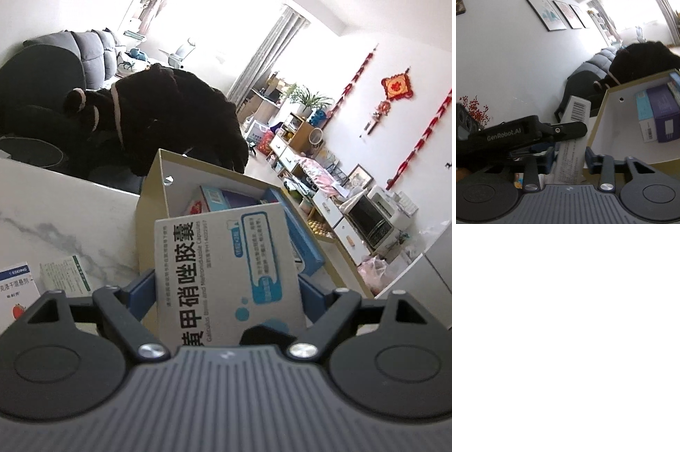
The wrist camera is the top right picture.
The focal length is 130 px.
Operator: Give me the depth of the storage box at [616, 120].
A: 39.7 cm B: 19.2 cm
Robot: A
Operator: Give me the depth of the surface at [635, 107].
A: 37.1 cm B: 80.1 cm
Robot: A
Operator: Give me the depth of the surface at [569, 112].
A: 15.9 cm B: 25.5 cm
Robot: A
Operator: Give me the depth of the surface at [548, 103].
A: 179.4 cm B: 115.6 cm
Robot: B
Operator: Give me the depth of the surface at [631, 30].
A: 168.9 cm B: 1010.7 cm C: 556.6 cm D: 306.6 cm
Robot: D
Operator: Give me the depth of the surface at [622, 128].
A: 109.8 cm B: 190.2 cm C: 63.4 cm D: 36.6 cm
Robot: D
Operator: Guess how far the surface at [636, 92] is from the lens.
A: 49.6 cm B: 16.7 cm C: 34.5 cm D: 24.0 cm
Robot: C
